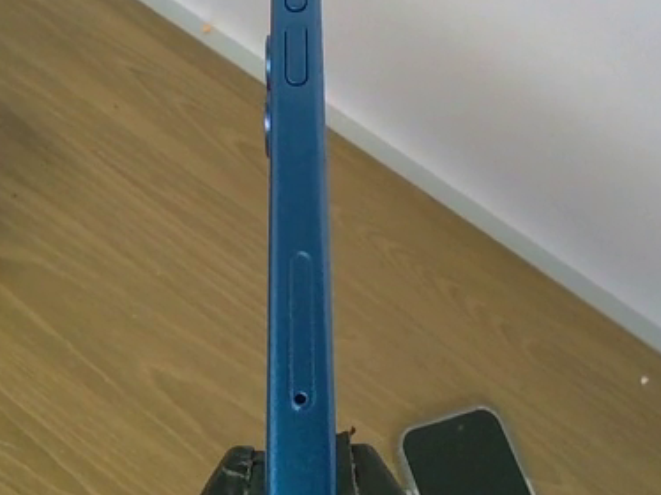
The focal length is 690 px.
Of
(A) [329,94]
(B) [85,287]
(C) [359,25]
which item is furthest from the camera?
(A) [329,94]

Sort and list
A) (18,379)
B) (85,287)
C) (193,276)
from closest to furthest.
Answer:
(18,379) → (85,287) → (193,276)

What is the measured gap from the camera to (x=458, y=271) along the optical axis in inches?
19.15

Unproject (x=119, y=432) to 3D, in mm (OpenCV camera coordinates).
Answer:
(-110, 96, 355)

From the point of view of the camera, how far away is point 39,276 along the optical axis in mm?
381

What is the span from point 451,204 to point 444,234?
0.036 m

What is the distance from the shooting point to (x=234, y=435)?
375 millimetres

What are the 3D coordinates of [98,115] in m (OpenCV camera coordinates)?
(-0.152, -0.086, 0.446)

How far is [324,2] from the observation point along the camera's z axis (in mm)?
476

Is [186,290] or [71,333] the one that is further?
[186,290]

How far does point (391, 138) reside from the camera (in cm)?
53.2

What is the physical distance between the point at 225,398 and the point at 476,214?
0.247 meters

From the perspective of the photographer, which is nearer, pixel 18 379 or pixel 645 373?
pixel 18 379

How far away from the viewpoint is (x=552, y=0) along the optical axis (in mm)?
406

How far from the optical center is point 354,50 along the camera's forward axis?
1.618 ft

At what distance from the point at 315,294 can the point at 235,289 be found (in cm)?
33.7

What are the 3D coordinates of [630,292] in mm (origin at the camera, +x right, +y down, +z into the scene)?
(227, 34, 533)

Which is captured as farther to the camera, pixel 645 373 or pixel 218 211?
pixel 645 373

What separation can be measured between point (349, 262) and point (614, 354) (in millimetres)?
204

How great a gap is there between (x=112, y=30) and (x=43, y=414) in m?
0.278

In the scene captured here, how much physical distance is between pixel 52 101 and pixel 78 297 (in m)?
0.141

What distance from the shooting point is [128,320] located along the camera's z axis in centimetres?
38.6

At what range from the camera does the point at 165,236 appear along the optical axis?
42.1 centimetres
